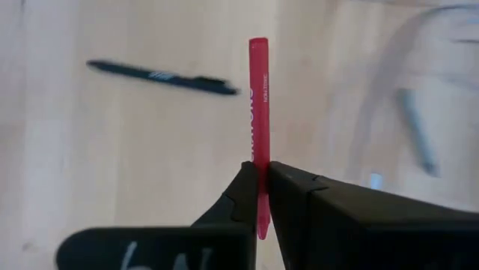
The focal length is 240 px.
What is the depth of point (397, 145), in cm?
23.3
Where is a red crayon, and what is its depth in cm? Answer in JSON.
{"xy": [258, 43], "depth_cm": 9.4}
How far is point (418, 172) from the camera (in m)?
0.236
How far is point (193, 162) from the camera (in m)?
0.238
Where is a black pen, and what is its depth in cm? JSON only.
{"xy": [215, 85], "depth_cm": 22.9}
